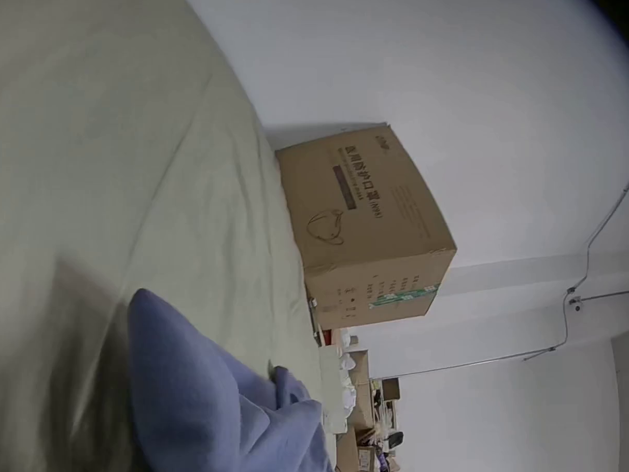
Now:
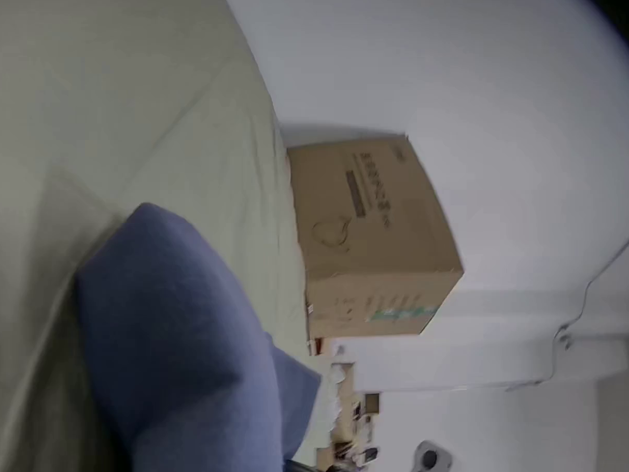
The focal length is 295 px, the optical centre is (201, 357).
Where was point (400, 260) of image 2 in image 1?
[393, 246]
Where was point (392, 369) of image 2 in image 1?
[404, 352]
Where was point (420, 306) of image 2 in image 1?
[420, 287]
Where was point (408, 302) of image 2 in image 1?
[408, 285]
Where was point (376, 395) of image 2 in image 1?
[394, 380]
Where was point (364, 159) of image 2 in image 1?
[349, 152]
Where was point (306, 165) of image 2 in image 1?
[294, 165]
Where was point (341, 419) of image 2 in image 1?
[360, 407]
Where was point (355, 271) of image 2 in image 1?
[351, 261]
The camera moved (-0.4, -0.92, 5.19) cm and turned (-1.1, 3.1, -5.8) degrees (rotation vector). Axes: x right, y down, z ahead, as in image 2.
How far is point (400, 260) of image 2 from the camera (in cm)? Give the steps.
In image 1: (393, 246)
Lens distortion: too large to triangulate
Depth by eye ≈ 66.6 cm
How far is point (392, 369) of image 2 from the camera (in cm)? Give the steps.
In image 1: (404, 352)
Lens distortion: too large to triangulate
Depth by eye ≈ 240.2 cm
